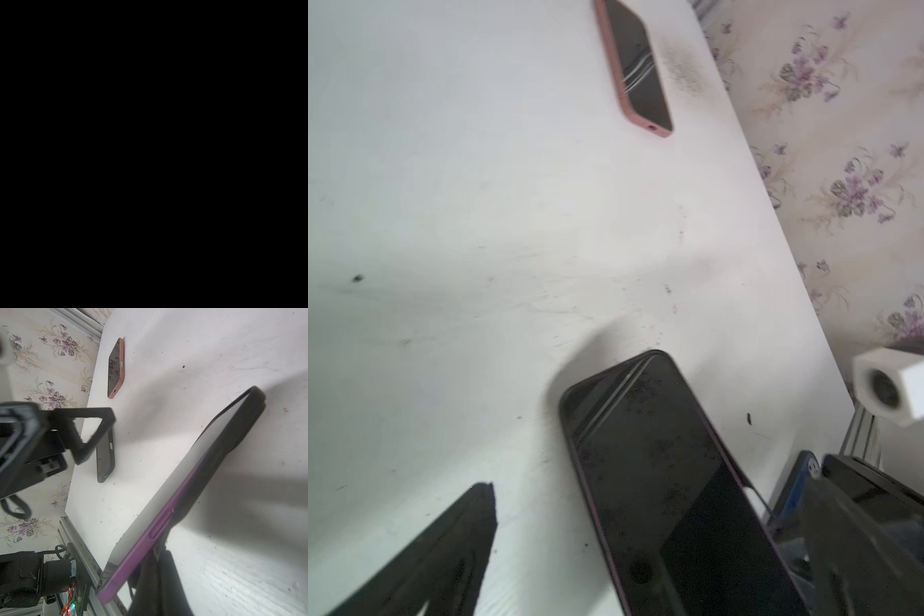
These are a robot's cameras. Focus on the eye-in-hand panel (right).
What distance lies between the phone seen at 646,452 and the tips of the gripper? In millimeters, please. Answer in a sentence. Measured from the fingertips, the phone seen at 646,452 is 100 millimeters away.
